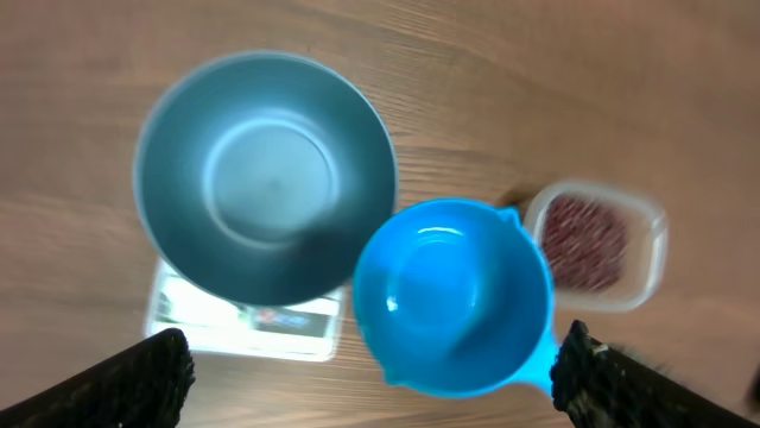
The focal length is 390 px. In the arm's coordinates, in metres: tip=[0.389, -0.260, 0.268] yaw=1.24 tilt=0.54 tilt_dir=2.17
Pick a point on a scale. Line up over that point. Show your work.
Scale: at (283, 332)
Where the gripper would land: (283, 247)
Error right in the picture ≈ 0.003 m
Error up in the picture ≈ -0.078 m
Picture right, in the arm's axes = (cos(yaw), sin(yaw)) = (cos(1.24), sin(1.24)) = (0.325, 0.946)
Picture up, in the arm's axes = (-sin(yaw), cos(yaw)) = (-0.946, 0.325)
Move = error right × picture right + error up × picture up = 0.003 × (0.325, 0.946) + (-0.078) × (-0.946, 0.325) = (0.075, -0.023) m
Goal = tip + move = (0.389, -0.260) + (0.075, -0.023) = (0.464, -0.283) m
Length of the move = √(0.075² + (-0.023)²) = 0.078 m
Lined up before the move (within 0.02 m)? 0.078 ≥ 0.02, so no
